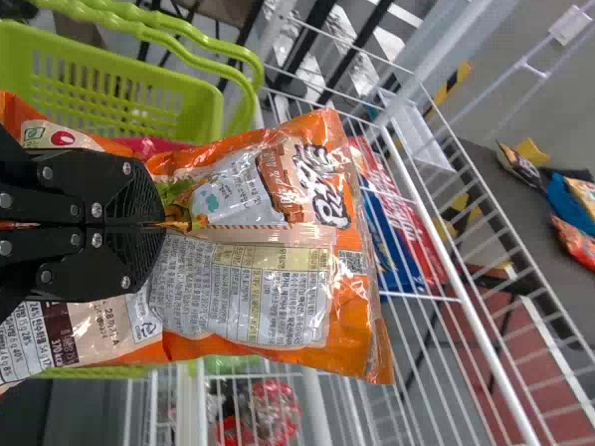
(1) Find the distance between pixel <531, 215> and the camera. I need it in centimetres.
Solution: 127.5
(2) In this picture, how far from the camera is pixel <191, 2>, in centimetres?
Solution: 172.3
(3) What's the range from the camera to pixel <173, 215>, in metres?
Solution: 0.200
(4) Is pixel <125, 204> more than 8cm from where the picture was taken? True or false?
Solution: True
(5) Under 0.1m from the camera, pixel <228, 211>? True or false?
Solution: False
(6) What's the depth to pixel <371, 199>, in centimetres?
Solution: 56.2
